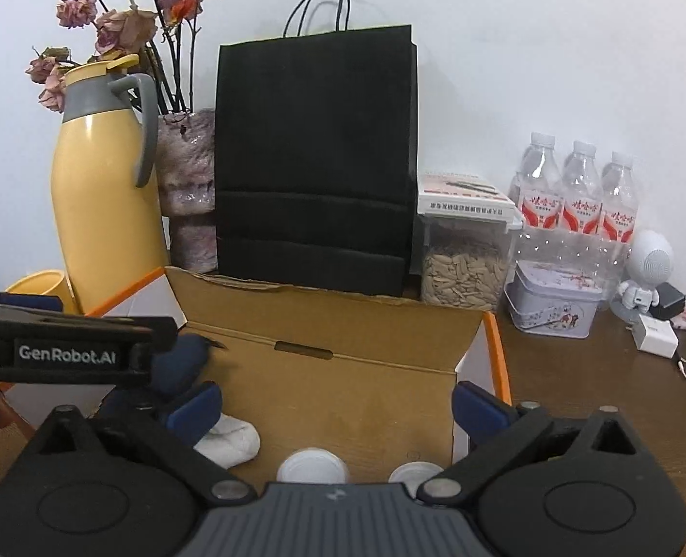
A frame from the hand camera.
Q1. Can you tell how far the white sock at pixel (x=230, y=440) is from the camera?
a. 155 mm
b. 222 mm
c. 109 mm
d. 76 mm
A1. b

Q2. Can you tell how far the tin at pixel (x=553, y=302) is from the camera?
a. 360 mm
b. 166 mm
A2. a

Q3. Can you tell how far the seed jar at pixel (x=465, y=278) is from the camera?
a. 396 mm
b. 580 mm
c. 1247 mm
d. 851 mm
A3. a

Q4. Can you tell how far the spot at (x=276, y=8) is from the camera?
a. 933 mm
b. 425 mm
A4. b

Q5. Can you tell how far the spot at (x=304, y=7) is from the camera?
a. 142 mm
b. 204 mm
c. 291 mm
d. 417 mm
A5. d

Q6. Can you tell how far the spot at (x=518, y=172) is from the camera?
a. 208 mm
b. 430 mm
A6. b

